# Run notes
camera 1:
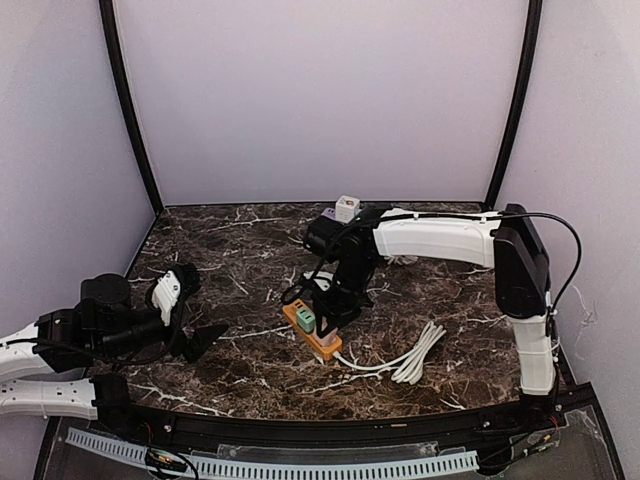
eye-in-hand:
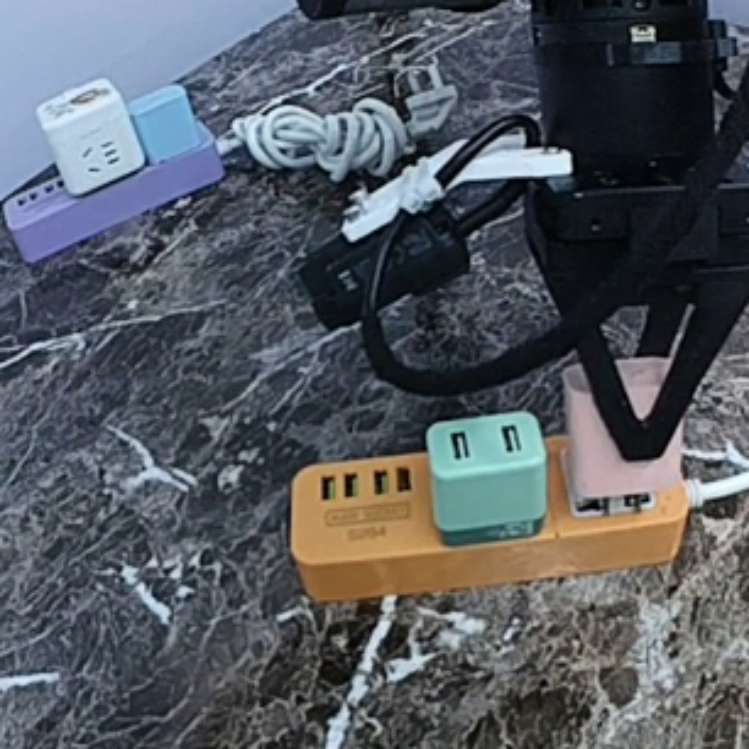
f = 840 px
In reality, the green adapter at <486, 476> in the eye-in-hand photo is 40 mm wide.
